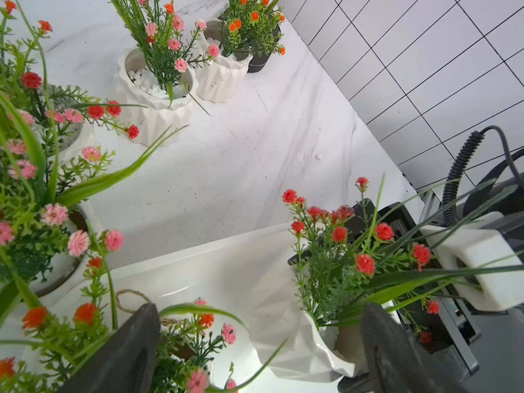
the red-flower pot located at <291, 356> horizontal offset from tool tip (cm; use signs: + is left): -2.8
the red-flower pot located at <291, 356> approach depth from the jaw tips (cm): 4.5
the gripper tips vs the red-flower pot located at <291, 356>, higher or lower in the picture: higher
